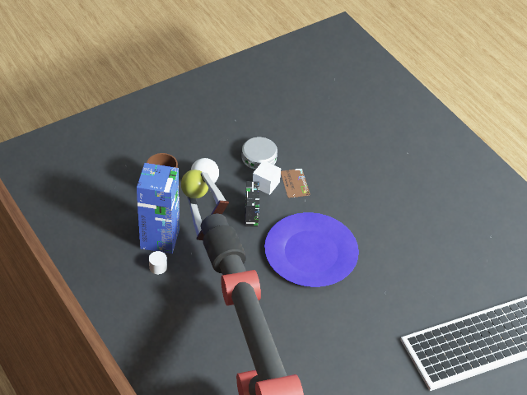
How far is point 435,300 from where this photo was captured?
7.054 feet

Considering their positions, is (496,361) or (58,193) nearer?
(496,361)

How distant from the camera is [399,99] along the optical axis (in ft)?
8.41

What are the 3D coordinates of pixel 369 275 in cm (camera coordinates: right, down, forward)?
(23.4, 17.2, 218.6)

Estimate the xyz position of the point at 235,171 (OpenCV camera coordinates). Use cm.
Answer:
(-6.6, -6.2, 236.8)

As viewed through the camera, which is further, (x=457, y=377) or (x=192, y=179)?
(x=192, y=179)

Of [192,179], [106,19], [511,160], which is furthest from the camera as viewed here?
[106,19]

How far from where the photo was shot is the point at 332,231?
7.381ft

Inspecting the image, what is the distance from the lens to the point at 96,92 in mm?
3493

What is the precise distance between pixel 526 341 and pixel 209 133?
0.90 m

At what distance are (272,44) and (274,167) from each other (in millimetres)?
499

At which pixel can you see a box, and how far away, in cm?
[158, 207], 208.2 cm

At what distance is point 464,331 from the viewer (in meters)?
2.08

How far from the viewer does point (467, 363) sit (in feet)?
6.66

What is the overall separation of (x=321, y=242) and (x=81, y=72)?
163.3cm

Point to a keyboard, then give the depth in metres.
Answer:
(469, 344), 2.061 metres

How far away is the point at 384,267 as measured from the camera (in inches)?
86.73

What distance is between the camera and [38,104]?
3.44m

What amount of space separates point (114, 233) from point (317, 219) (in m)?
0.46
